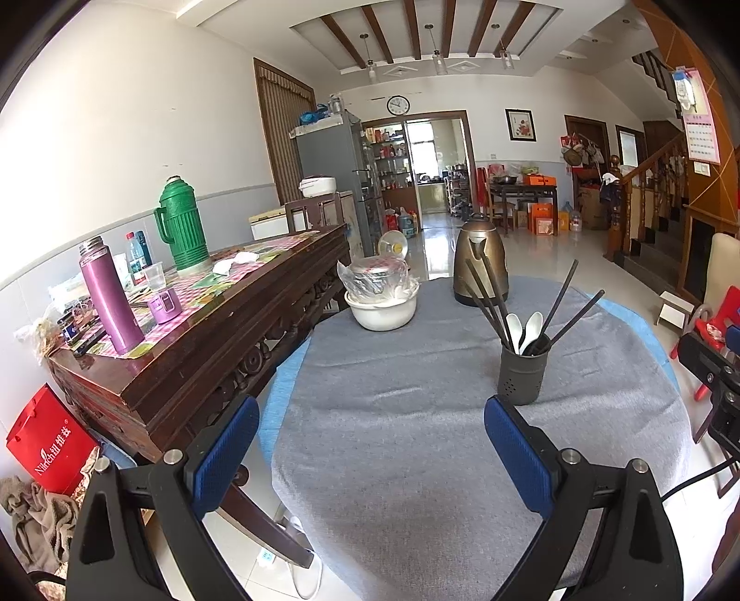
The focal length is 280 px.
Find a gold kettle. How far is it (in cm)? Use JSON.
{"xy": [479, 238], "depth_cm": 63.7}
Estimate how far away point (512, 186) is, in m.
3.386
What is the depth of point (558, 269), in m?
2.303
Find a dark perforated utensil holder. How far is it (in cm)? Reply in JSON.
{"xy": [520, 376], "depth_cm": 36.6}
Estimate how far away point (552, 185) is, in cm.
309.0
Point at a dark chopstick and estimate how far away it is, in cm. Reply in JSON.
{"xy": [551, 315], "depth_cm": 36.7}
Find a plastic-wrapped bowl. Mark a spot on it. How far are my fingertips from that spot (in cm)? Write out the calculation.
Where the fingertips would meet: pixel (368, 391), depth ≈ 13.1 cm
Plastic-wrapped bowl: pixel (386, 315), depth ≈ 64.1 cm
Ahead = object depth - fingertip depth = 64.1 - 13.1 = 51.0 cm
Right of the fingertips ≈ 4.0 cm
Down from the fingertips ≈ -3.8 cm
Straight-line distance = sqrt(ahead^2 + right^2 + down^2) = sqrt(51.0^2 + 4.0^2 + (-3.8)^2) = 51.3 cm
